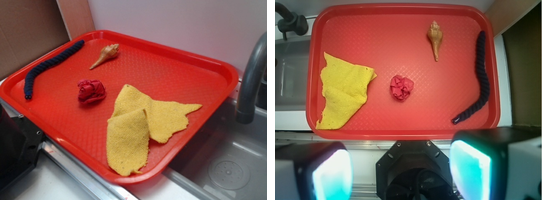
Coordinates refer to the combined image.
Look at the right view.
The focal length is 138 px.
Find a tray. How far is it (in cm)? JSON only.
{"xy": [399, 133], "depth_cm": 28.0}
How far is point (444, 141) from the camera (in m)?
0.287
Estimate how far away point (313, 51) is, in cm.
28.8
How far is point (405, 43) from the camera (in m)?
0.307
